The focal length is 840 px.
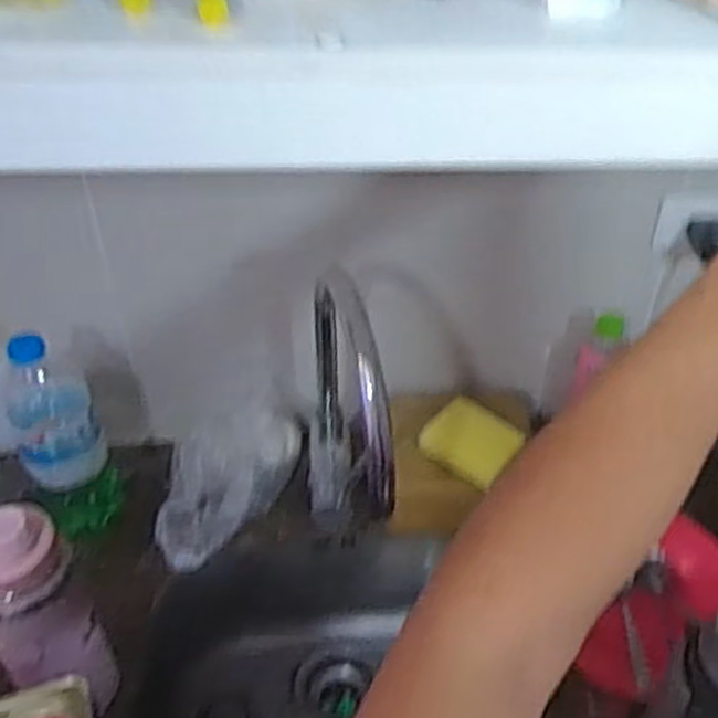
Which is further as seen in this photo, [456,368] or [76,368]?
[456,368]

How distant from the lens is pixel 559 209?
0.920 m

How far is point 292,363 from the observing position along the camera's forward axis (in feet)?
3.182

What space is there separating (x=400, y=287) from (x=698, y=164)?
477 millimetres

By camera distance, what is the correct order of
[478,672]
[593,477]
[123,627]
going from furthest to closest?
[123,627] > [593,477] > [478,672]

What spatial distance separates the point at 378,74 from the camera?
1.323ft

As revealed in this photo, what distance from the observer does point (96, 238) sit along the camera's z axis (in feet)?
2.745

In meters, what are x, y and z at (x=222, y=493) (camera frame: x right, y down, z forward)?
(-0.136, 0.136, 0.906)

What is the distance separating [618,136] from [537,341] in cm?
54.1

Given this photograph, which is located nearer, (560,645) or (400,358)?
(560,645)

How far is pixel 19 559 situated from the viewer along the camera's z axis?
0.664m

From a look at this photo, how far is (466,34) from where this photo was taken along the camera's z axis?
41.6cm

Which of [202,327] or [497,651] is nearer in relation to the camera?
[497,651]

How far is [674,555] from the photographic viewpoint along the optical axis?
865 mm

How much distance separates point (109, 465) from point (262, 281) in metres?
0.247

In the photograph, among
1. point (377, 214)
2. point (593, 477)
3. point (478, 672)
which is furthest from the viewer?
point (377, 214)

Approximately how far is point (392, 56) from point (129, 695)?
26.76 inches

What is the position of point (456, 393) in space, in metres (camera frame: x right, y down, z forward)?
(0.114, 0.037, 0.954)

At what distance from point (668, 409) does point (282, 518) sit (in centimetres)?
62.2

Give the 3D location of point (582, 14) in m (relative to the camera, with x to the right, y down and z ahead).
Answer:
(0.118, -0.182, 0.418)

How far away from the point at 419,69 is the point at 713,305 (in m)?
0.193

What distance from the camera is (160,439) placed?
1.006 meters

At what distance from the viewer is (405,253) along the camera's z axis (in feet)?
2.884
